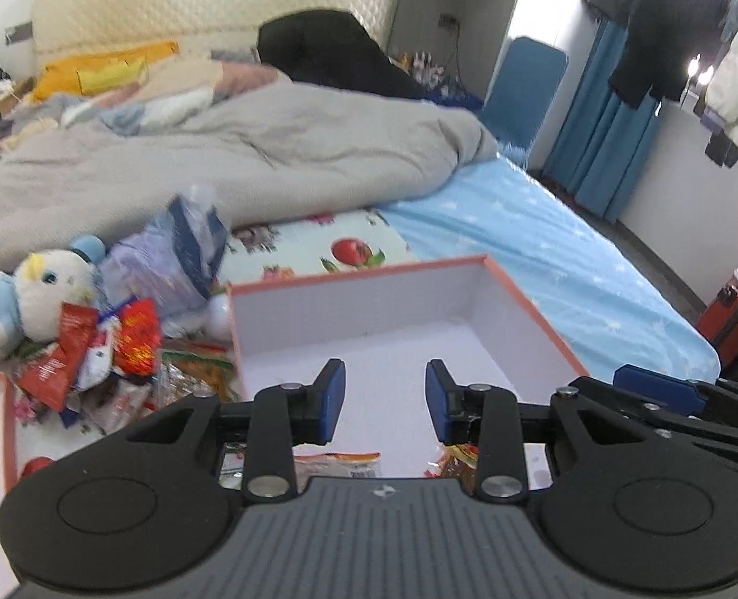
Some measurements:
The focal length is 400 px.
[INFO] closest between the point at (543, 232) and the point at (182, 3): the point at (543, 232)
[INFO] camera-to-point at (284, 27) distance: 101 centimeters
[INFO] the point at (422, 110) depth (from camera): 87 centimeters
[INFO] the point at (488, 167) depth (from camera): 102 centimeters
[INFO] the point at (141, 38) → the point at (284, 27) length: 84 centimeters
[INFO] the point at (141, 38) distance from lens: 125 centimeters
